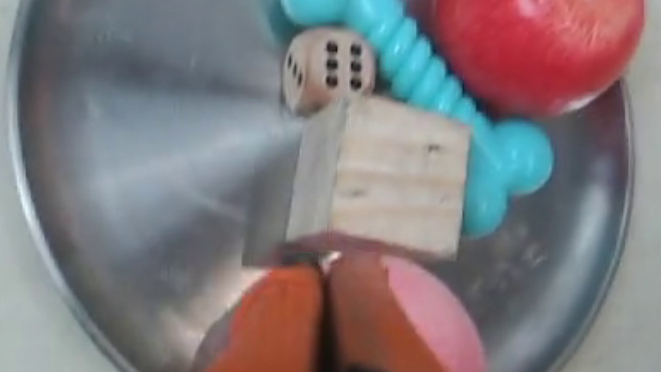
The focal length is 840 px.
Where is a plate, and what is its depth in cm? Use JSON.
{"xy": [154, 138], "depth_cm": 31.7}
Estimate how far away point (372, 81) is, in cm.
32.8
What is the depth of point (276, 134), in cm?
33.5
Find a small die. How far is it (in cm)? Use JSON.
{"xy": [329, 64], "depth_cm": 32.5}
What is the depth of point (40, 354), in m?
0.289
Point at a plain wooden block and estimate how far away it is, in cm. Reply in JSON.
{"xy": [382, 163], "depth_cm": 29.7}
